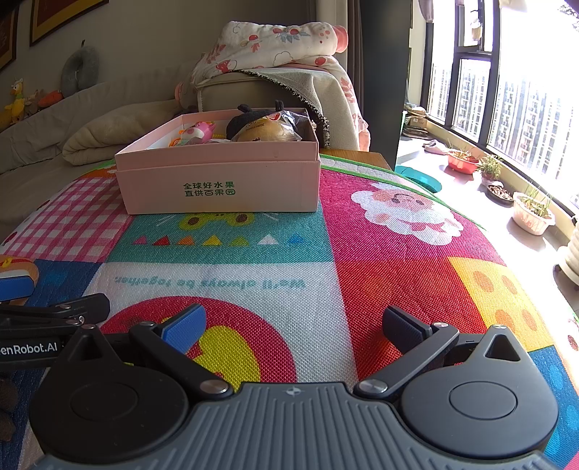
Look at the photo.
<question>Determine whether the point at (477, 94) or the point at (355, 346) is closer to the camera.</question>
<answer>The point at (355, 346)</answer>
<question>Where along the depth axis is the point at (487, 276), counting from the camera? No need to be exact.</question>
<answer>18 centimetres</answer>
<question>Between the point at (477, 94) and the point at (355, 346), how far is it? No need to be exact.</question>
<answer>301 centimetres</answer>
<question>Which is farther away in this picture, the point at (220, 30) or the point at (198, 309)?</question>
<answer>The point at (220, 30)</answer>
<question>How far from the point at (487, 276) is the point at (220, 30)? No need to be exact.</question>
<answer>134 centimetres</answer>
